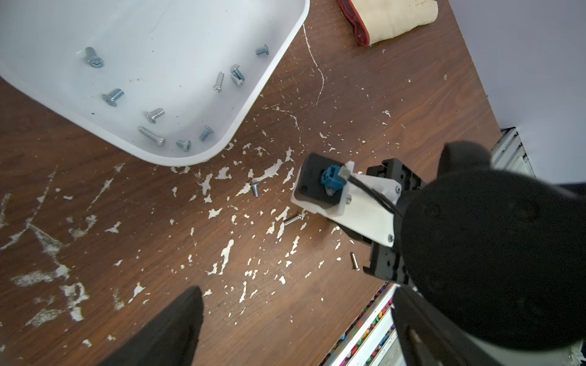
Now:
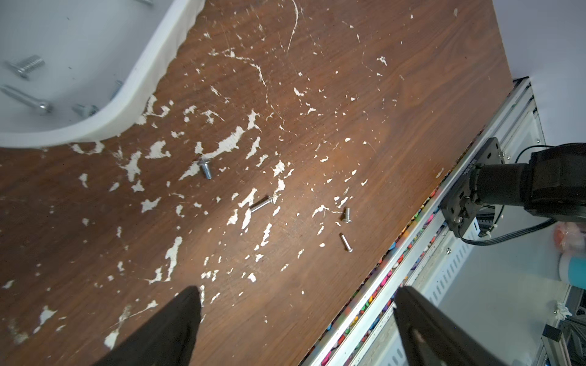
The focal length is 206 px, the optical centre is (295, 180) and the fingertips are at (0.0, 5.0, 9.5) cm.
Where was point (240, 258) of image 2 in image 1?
[274, 262]
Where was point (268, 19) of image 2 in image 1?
[303, 84]
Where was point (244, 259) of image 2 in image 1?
[277, 263]
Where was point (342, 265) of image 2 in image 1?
[355, 279]
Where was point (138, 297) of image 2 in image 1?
[199, 284]
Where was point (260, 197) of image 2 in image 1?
[291, 214]
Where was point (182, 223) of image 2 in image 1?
[235, 229]
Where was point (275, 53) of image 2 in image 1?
[307, 107]
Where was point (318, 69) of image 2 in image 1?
[338, 119]
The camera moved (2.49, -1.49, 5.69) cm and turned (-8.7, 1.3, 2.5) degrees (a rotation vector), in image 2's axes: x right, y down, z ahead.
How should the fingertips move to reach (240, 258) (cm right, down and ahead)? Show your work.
In image 1: (274, 262)
Lens distortion: small
Corrected for the turn = (274, 262) rotated by (8.7, -1.3, -2.5) degrees = (273, 229)
Parallax in x = 273 - 240 = 33 px
Pixels from centre = 273 - 295 = -22 px
Depth = (focal length * move right - pixels from centre * move ahead) / parallax = (206 * 2.49 - (-22) * 5.69) / 33 = (512.94 - (-125.18)) / 33 = 638.12 / 33 = 19.3 cm
Right of the camera ~ -5.2 cm
Down from the camera ~ 6.9 cm
Offset = (right, down, depth) - fingertips = (-5.2, 6.9, 19.3) - (0.0, 5.0, 9.5) = (-5.2, 1.9, 9.8) cm
Would closing now pinch that exact spot? no
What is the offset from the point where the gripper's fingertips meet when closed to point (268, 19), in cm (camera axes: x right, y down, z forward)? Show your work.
In image 1: (303, 84)
Lens distortion: small
Corrected for the turn = (303, 84) rotated by (8.7, -1.3, -2.5) degrees = (294, 43)
Parallax in x = 294 - 268 = 26 px
Pixels from centre = 294 - 295 = -1 px
Depth = (focal length * move right - pixels from centre * move ahead) / parallax = (206 * 2.49 - (-1) * 5.69) / 26 = (512.94 - (-5.69)) / 26 = 518.63 / 26 = 19.9 cm
Right of the camera ~ -2.6 cm
Down from the camera ~ -14.6 cm
Offset = (right, down, depth) - fingertips = (-2.6, -14.6, 19.9) - (0.0, 5.0, 9.5) = (-2.6, -19.6, 10.4) cm
Would closing now pinch that exact spot? no
